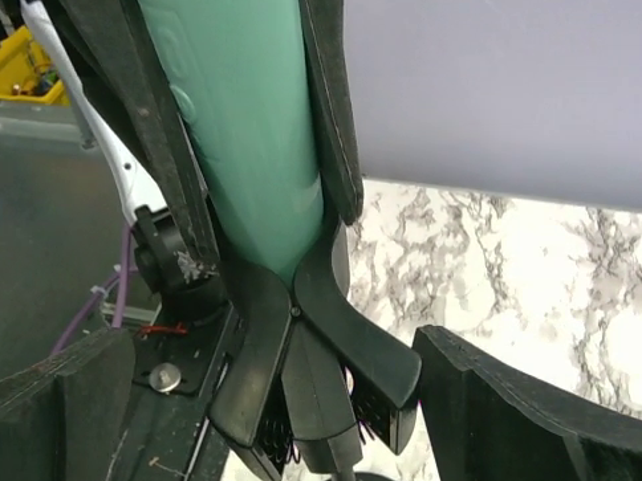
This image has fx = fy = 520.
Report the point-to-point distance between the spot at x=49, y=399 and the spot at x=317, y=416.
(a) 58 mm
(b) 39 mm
(a)
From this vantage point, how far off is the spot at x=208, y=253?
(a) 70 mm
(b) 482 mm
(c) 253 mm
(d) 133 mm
(d)
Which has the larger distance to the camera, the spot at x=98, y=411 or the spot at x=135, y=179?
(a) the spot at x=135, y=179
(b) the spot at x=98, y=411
(a)
